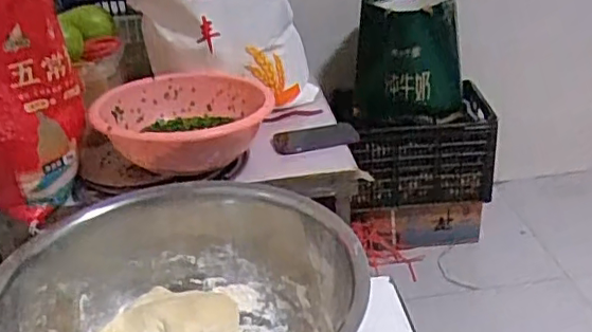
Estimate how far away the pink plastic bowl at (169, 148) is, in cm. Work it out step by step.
Opposite edges: (88, 107), (275, 106)
Physical size: about 31.6 cm
Size in pixels = sqrt((275 - 88)^2 + (107 - 106)^2) = 187 px
Focal length: about 630 px
Depth = focal length * physical size / size in pixels = 630 * 31.6 / 187 = 106.5 cm
